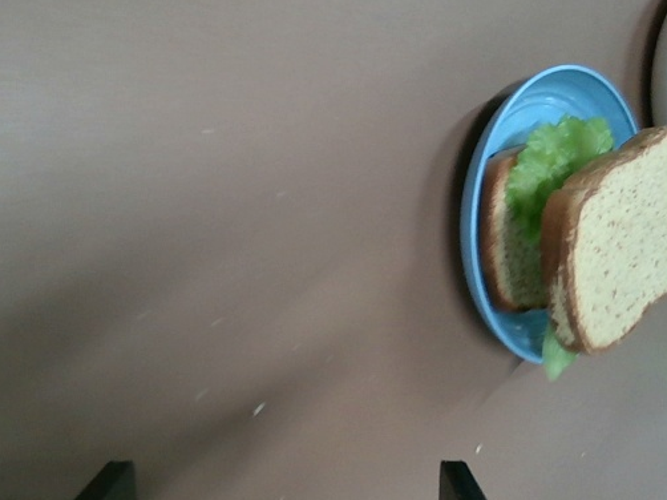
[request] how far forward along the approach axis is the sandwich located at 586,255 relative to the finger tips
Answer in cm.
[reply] 12.5
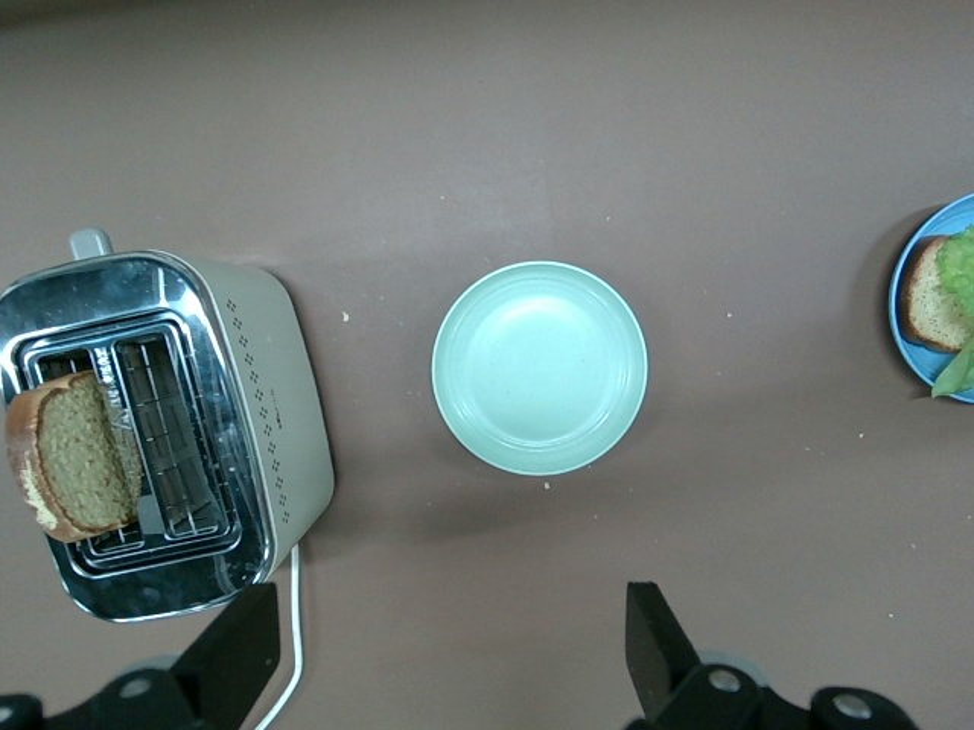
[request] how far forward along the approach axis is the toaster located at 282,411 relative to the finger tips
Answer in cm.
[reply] 29.3
